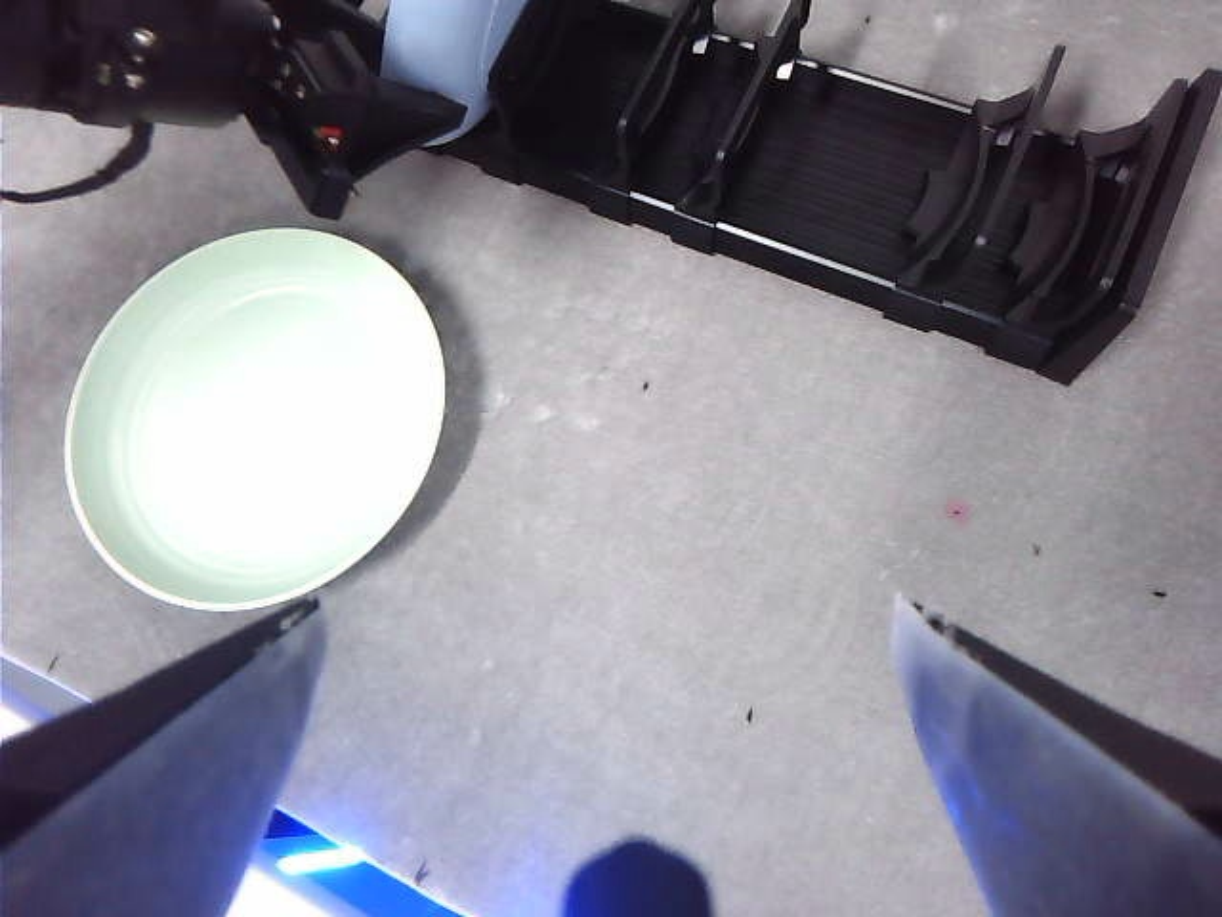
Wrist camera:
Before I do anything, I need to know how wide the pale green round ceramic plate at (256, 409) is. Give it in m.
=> 0.202
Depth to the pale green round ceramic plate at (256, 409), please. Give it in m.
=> 0.459
